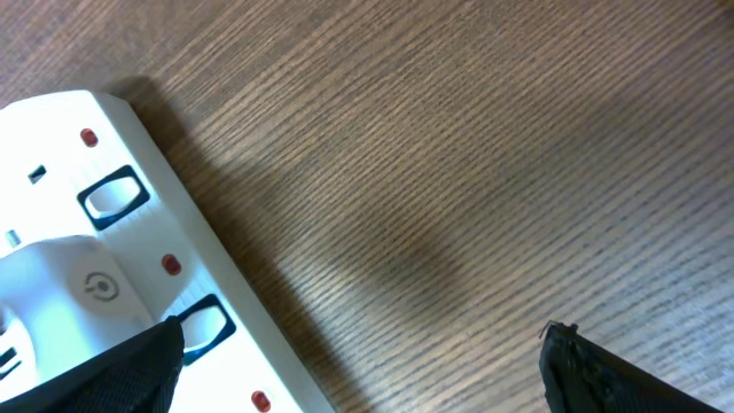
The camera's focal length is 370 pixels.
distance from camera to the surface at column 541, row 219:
4.7 inches.
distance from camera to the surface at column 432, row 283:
5.0 inches.
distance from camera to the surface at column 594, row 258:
4.6 inches.
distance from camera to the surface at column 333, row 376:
5.4 inches.
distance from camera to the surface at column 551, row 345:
3.6 inches.
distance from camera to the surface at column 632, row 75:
4.5 inches.
